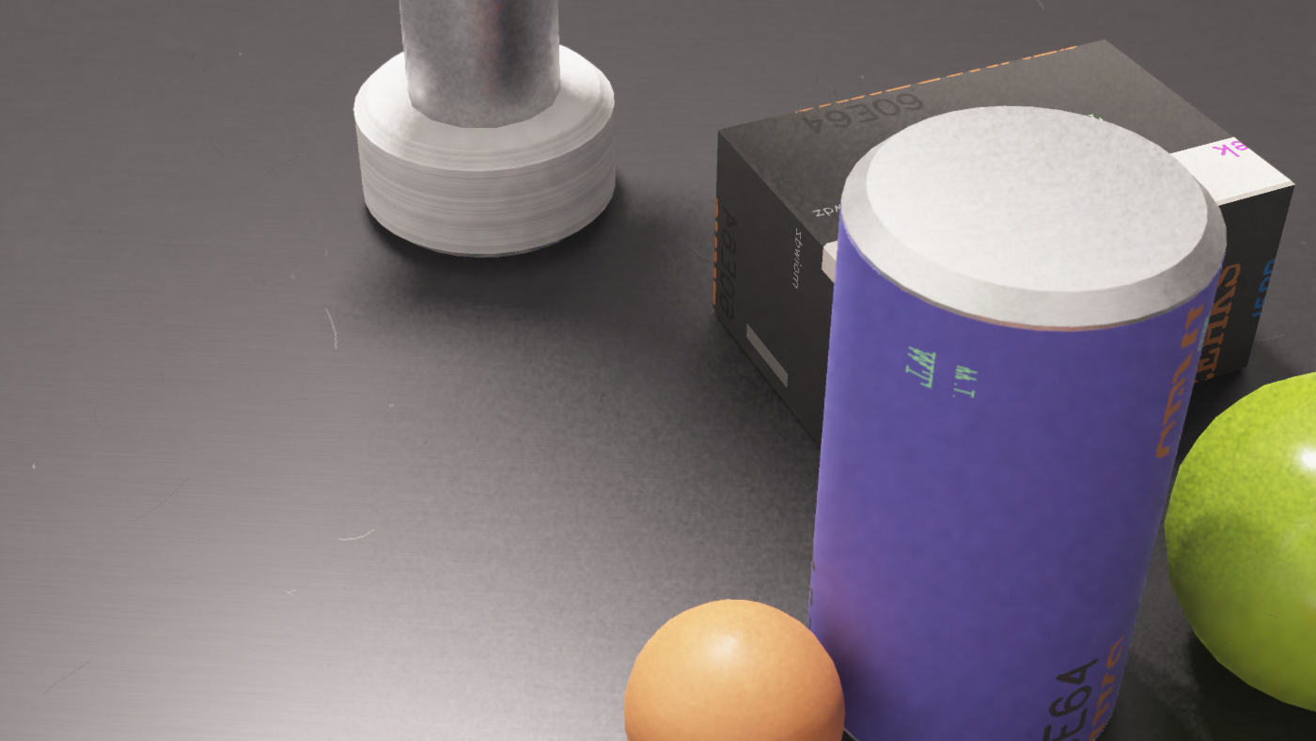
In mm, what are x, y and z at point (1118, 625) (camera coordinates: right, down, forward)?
(88, 49, 348)

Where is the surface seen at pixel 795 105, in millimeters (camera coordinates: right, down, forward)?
(43, -83, 575)

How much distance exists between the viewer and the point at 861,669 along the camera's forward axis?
35.8 centimetres

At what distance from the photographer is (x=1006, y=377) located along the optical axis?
0.30 meters

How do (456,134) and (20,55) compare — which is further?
(20,55)

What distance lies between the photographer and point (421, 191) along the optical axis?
495 mm

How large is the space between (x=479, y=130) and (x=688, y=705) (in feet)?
0.69

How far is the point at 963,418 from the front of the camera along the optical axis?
1.007ft

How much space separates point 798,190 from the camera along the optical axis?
0.43 m

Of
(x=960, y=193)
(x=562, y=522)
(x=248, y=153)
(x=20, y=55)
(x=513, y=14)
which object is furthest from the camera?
(x=20, y=55)

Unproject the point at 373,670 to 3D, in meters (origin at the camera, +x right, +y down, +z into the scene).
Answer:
(-0.061, 0.064, 0.390)

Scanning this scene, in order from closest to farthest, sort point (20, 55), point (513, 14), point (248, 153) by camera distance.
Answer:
point (513, 14) < point (248, 153) < point (20, 55)

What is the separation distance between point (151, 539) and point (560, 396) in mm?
106

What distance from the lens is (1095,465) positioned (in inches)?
12.28

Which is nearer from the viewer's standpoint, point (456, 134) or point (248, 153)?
point (456, 134)

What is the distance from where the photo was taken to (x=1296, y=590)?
346 millimetres

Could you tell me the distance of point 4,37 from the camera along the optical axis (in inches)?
23.93

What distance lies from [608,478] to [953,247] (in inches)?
6.18

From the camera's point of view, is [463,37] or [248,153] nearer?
[463,37]

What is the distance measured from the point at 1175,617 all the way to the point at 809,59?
25.8cm

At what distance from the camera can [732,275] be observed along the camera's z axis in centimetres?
47.0

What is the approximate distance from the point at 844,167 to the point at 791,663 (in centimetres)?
14.6

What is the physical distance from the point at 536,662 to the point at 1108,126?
16.4cm
